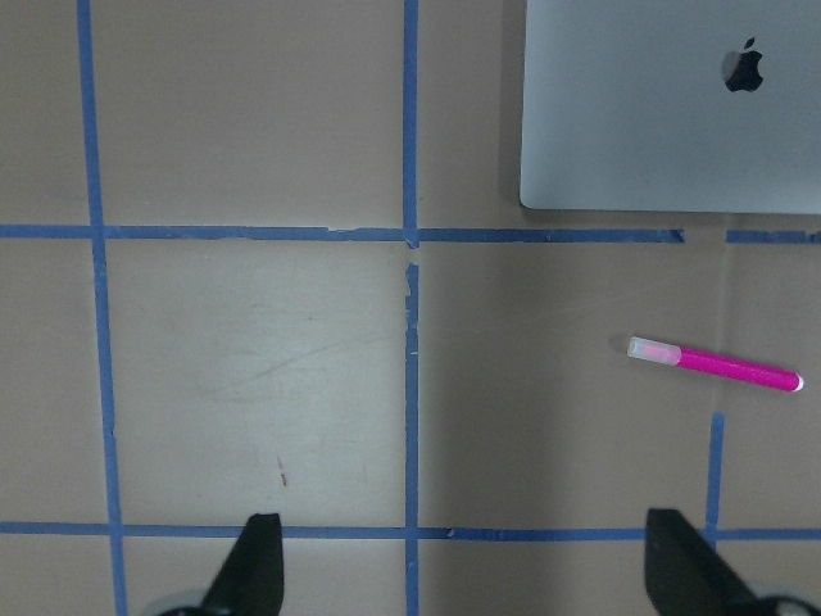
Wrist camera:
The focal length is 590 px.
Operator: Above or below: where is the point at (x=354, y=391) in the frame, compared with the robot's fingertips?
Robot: above
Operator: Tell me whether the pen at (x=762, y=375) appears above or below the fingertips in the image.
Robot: above
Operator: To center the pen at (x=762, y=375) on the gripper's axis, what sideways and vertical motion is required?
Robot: 26.9cm right, 2.9cm down
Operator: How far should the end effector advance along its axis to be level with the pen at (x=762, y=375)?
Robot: 31.7cm
